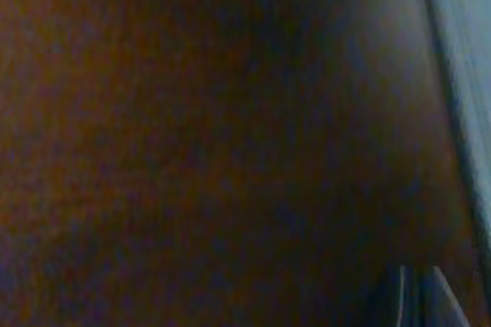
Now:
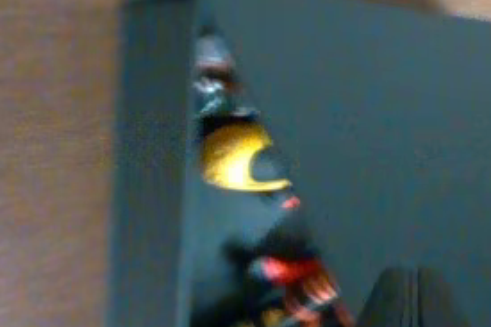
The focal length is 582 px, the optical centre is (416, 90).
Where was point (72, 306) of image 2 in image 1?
out of view
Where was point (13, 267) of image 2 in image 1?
out of view
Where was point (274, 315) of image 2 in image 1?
out of view
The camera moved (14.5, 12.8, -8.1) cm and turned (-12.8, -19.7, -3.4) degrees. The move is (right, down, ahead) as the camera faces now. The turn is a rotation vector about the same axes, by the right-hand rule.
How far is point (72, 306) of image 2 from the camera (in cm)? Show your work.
In image 1: out of view, so can't triangulate
Depth ≈ 23.6 cm
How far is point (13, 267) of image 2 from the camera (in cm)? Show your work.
In image 1: out of view, so can't triangulate
Depth ≈ 22.2 cm
